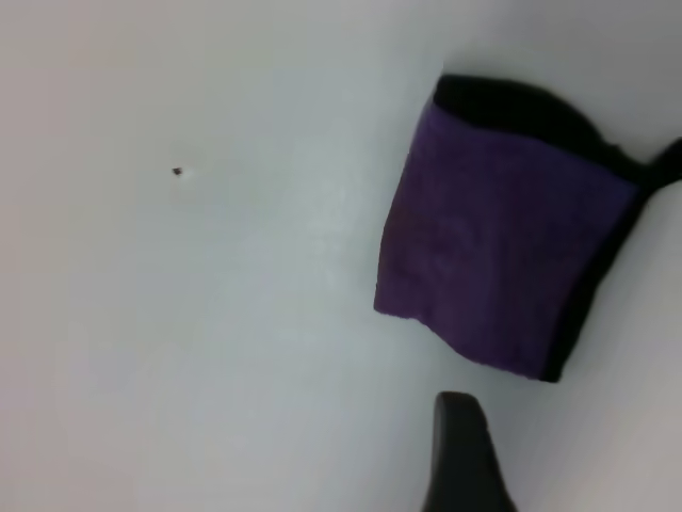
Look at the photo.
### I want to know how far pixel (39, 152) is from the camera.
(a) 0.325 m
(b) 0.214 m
(a)

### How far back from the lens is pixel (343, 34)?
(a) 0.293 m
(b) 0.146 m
(a)

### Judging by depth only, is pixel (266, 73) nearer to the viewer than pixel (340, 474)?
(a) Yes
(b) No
(a)

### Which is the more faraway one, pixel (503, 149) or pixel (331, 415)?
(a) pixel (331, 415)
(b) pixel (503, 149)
(a)

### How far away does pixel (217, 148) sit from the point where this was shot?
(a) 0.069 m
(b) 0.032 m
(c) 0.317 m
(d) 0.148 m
(c)

